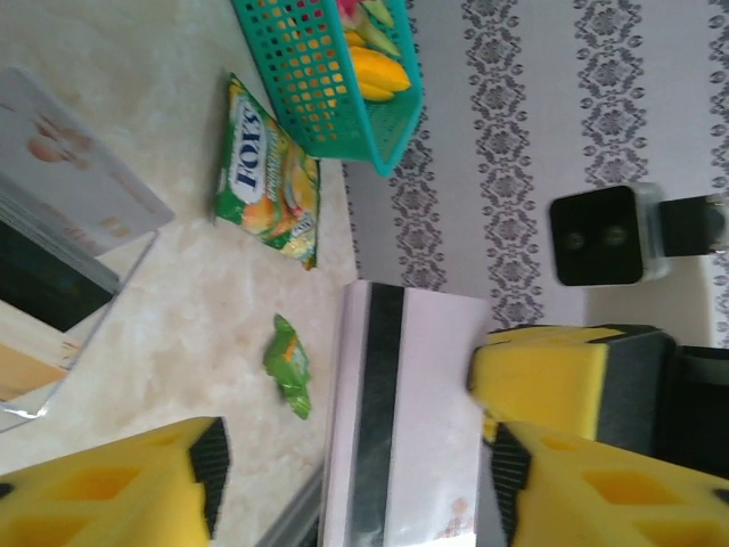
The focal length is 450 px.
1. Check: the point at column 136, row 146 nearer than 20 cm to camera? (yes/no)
No
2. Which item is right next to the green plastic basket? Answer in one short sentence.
The Fox's packet is next to the green basket.
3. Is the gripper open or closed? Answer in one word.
Open
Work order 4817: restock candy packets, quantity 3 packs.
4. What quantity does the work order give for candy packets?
3 packs
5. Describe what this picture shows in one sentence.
A gripper with yellow and black parts is over a pale surface with bank-style cards, a green Fox's candy packet, a small green wrapped candy and a green plastic basket.
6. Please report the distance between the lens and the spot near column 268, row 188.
38.6 cm
